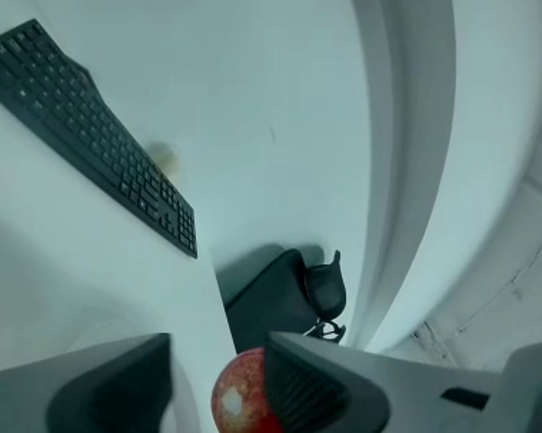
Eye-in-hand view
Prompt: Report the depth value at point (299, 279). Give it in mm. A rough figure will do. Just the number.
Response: 784

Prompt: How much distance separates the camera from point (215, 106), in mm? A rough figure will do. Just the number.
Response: 411

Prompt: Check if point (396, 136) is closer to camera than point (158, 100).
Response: No.

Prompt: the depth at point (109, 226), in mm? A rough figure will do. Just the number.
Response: 200

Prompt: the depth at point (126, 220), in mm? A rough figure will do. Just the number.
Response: 244

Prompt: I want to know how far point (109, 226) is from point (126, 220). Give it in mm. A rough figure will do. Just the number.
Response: 45

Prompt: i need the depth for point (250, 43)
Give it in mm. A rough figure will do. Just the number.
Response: 368

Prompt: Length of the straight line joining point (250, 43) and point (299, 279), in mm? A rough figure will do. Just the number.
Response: 715

